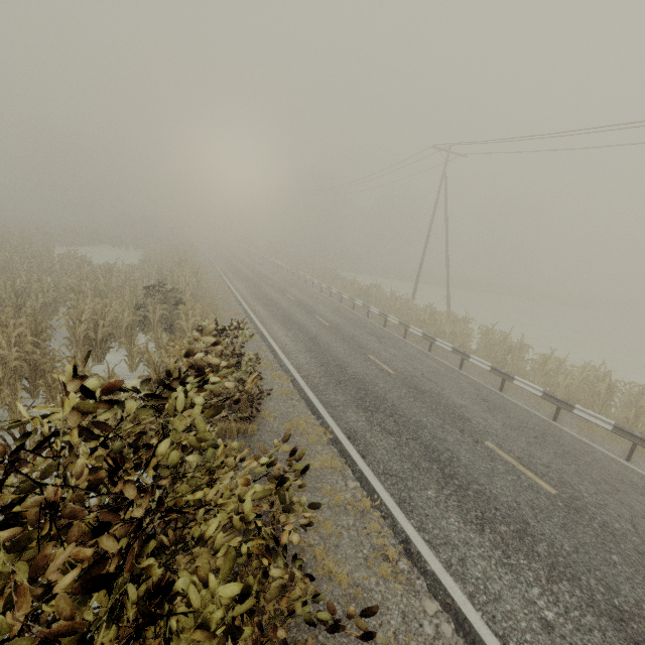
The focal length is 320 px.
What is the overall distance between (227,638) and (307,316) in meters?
16.4

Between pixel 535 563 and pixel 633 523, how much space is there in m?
2.90

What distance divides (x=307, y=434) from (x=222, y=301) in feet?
44.9

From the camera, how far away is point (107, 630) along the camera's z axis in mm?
1854

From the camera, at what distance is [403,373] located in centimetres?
1207

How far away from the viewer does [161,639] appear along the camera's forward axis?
195 cm

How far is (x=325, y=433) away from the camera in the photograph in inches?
319

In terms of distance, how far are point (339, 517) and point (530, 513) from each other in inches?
146

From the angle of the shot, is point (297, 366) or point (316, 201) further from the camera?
point (316, 201)

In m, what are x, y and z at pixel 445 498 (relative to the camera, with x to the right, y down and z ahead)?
(2.41, 3.43, 6.29)

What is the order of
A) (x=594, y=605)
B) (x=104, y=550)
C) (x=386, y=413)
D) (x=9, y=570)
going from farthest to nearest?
(x=386, y=413) > (x=594, y=605) > (x=104, y=550) > (x=9, y=570)

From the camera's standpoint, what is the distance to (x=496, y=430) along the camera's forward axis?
8984 millimetres

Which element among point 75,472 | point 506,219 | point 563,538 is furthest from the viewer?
point 506,219

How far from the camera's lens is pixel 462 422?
9.12 m

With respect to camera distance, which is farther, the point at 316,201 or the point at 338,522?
the point at 316,201

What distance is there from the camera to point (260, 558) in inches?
190

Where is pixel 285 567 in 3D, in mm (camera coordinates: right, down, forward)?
(-453, 3020, 3969)

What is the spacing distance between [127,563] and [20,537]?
2.09 ft

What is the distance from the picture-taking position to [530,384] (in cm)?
1099

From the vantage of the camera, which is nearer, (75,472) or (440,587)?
(75,472)
